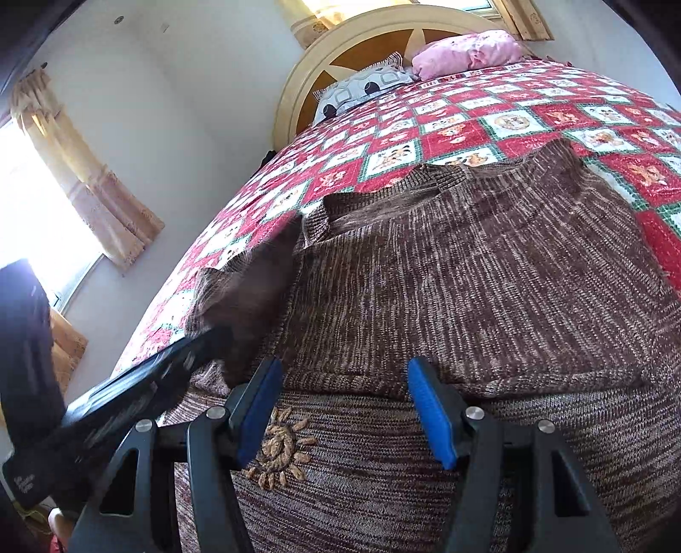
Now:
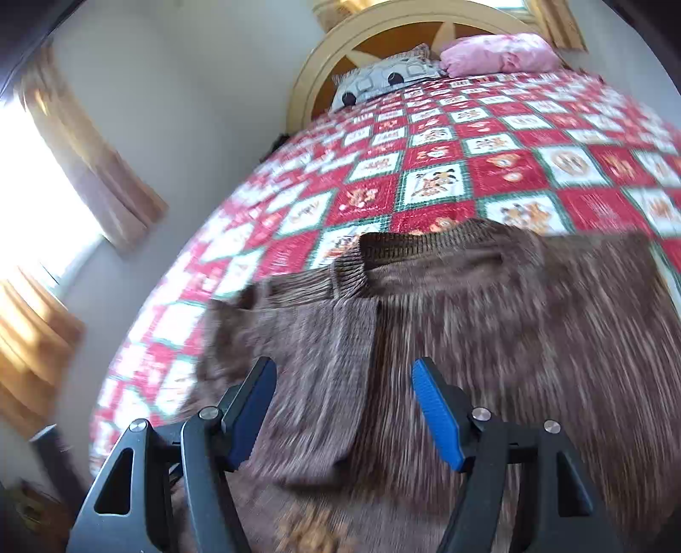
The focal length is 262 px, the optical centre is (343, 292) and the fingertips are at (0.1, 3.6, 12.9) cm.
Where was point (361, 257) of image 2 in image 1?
[326, 213]
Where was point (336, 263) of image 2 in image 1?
[306, 221]
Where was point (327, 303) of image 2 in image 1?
[298, 251]
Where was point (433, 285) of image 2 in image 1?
[382, 217]
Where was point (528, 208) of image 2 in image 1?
[469, 157]
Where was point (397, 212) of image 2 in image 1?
[359, 183]
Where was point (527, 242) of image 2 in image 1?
[458, 171]
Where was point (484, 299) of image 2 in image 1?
[421, 214]
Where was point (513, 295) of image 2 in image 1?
[445, 205]
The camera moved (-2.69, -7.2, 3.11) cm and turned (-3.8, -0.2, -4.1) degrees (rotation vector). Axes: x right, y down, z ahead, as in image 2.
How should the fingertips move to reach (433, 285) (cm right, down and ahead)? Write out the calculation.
Match in image 1: (382, 217)
Lens distortion: small
Corrected for the turn = (382, 217) rotated by (3.8, 0.2, 4.1) degrees = (390, 201)
Disparity in y = 201 - 285 = -84 px
Pixels from centre = 201 - 292 = -91 px
Depth = (focal length × move down - pixels from centre × move ahead) / disparity = (262 × (-7.2) - (-91) × 3.11) / (-84) = (-1886.4 - (-283.01)) / (-84) = -1603.39 / (-84) = 19.1 cm
Right of the camera ≈ 6.8 cm
Down from the camera ≈ -0.6 cm
From the fingertips = (right, down, depth) - fingertips = (6.8, -0.6, 19.1) - (0.1, 3.6, 12.9) = (6.7, -4.2, 6.2) cm
Between the fingers? no
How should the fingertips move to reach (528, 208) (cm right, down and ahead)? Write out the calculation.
Match in image 1: (469, 157)
Lens distortion: too large to triangulate
Depth by eye ≈ 19.1 cm
Right of the camera ≈ 17.4 cm
Down from the camera ≈ -8.0 cm
From the fingertips = (right, down, depth) - fingertips = (17.4, -8.0, 19.1) - (0.1, 3.6, 12.9) = (17.3, -11.6, 6.2) cm
Between the fingers? no
